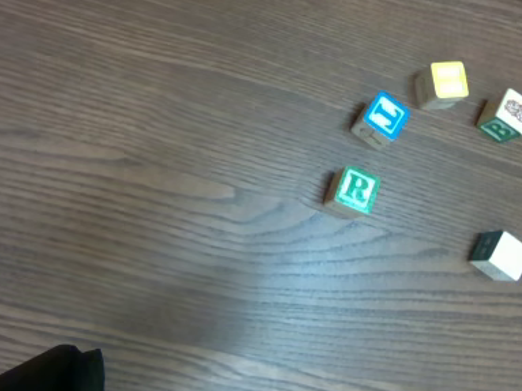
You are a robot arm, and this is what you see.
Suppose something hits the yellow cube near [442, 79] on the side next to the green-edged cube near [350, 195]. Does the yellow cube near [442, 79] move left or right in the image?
Right.
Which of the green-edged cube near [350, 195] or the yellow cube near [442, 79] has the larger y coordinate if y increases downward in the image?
The green-edged cube.
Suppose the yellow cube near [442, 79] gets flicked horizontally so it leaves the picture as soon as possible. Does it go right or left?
Right.
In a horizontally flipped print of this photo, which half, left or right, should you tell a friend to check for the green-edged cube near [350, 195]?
Left.
